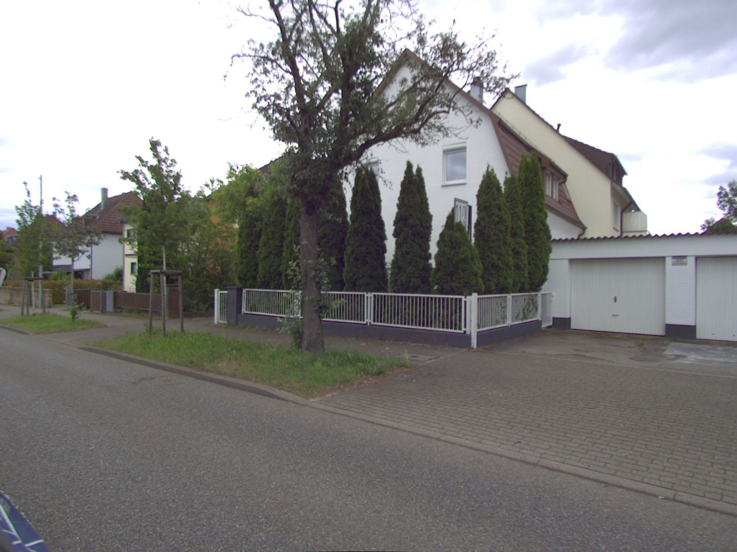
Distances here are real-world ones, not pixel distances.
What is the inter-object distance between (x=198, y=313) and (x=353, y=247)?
1004cm

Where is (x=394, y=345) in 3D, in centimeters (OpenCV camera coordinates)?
(56, 148, 1003)

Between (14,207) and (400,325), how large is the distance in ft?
60.1

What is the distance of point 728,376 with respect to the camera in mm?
6639

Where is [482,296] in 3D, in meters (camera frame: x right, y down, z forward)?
(2.45, 0.43, 9.89)

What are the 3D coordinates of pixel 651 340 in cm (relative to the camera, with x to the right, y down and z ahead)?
(711, 157, 1167)

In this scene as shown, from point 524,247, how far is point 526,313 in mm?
1689

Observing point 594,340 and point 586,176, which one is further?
point 586,176

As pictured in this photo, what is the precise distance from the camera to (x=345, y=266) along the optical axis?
471 inches

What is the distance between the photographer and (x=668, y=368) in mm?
7286

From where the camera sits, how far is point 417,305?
10578 millimetres

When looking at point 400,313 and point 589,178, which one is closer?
point 400,313

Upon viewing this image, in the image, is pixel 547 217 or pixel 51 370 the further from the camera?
pixel 547 217

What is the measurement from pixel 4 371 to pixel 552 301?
44.4 ft

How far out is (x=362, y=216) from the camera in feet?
38.1

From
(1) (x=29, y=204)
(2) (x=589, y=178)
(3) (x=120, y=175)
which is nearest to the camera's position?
(3) (x=120, y=175)

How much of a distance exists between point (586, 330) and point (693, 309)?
107 inches

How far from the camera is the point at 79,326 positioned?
52.0 feet

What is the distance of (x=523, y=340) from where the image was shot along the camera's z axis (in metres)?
10.9

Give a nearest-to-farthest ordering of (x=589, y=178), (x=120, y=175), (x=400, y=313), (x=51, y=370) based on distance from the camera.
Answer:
1. (x=51, y=370)
2. (x=400, y=313)
3. (x=120, y=175)
4. (x=589, y=178)

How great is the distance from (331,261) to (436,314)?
3.05m

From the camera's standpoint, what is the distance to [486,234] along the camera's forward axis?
35.6 feet

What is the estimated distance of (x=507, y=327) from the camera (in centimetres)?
1105
